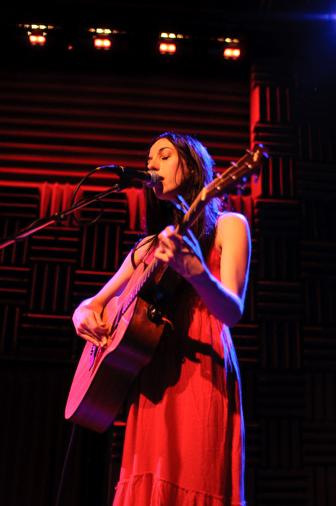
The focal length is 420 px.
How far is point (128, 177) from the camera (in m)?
1.834
